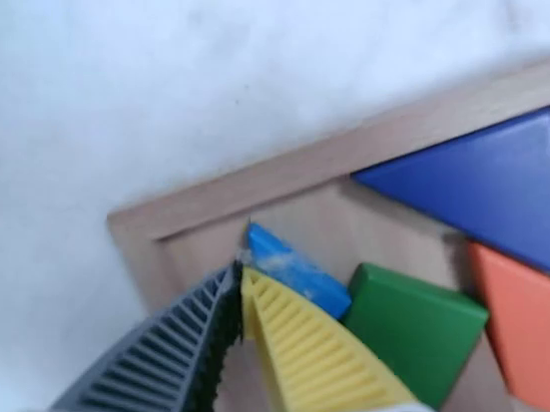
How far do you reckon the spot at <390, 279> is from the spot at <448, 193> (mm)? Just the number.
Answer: 27
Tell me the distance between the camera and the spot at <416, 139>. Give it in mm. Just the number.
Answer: 111
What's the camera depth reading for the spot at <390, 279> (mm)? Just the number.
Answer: 121
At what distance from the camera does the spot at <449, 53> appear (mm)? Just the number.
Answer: 112
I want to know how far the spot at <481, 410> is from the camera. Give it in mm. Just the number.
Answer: 129
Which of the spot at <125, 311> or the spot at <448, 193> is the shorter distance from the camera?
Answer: spot at <448, 193>
